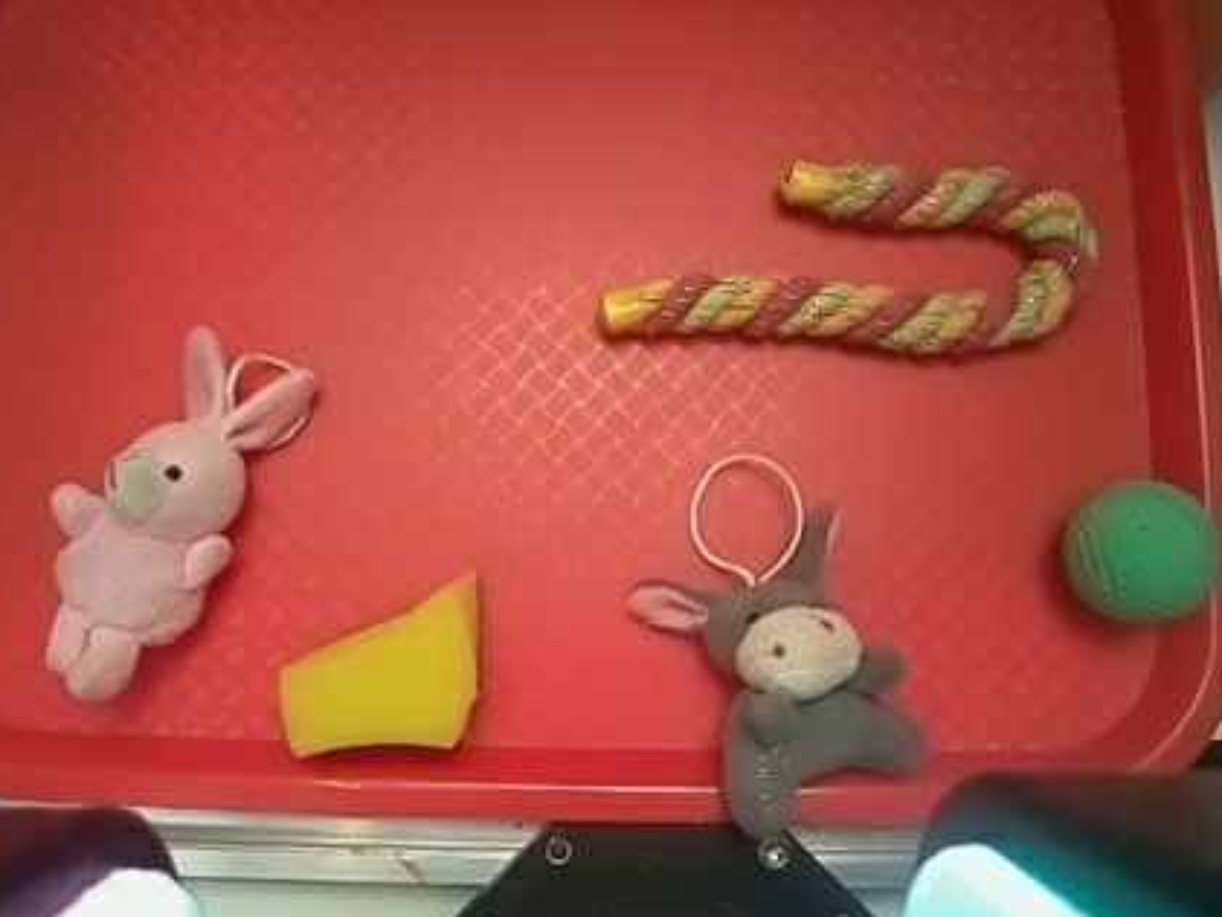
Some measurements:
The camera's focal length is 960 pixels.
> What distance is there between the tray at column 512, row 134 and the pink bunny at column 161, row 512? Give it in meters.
0.155m
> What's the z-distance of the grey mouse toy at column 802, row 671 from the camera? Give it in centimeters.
24.3cm
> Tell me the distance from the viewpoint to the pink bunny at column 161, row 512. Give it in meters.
0.262m
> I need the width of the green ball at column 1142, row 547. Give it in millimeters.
39mm
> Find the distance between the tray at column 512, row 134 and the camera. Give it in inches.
11.6in
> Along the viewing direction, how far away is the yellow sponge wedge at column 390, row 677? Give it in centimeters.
26.2cm
